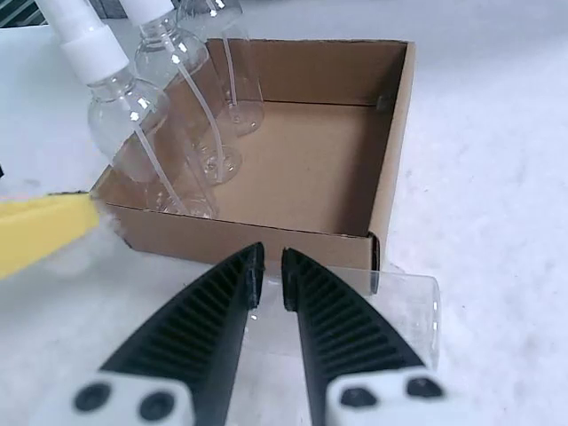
| pixel (222, 268) observed depth | 12 centimetres |
| pixel (327, 232) range from camera | 26 centimetres |
| camera depth of pixel (74, 87) | 44 centimetres |
| pixel (529, 46) range from camera | 37 centimetres |
| line length pixel (222, 268) to pixel (529, 46) | 38 centimetres |
| range to pixel (103, 339) | 23 centimetres |
